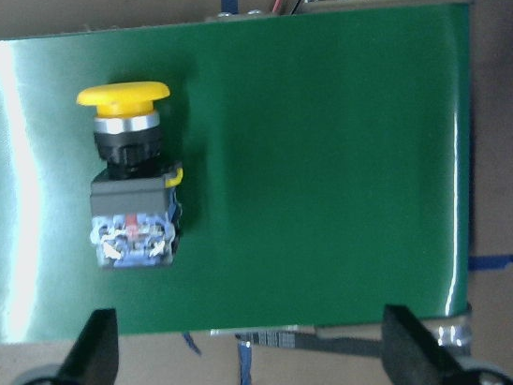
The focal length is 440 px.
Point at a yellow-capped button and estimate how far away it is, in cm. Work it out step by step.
Location: (123, 99)
Endpoints: (77, 103), (164, 97)
Size in pixels = sqrt((164 - 77)^2 + (103 - 97)^2) = 87 px
Real size: about 3.8 cm
Distance from the camera = focal length * real size / size in pixels = 440 * 3.8 / 87 = 19.2 cm
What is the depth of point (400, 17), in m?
0.195
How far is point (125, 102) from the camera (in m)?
0.187
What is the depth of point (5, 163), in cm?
21.2
